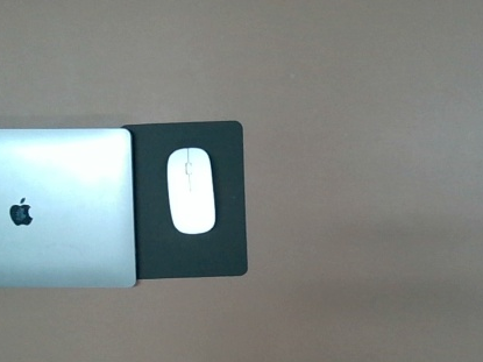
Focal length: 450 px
Input: Could you tell me the width of the mouse in m?
Output: Around 0.061 m
Input: Let me know the length of the mouse. Report lengths in m.
Output: Around 0.115 m
Input: how far is it the laptop at column 13, row 208 to the mouse at column 190, row 163
Report lengths in m.
Output: Around 0.246 m
